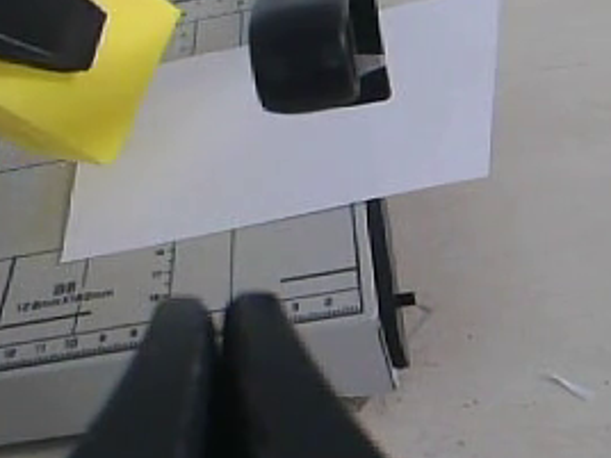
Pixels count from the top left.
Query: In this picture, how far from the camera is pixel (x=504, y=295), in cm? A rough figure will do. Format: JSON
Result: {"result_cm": 38}
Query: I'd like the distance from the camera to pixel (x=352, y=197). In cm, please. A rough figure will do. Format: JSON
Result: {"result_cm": 37}
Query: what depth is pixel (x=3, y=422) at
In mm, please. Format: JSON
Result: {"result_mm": 365}
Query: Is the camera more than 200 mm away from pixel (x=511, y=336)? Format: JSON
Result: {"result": true}
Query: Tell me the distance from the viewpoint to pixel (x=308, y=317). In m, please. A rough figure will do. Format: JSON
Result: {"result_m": 0.34}
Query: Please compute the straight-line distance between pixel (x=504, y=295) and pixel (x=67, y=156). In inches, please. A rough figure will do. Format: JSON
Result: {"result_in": 6}
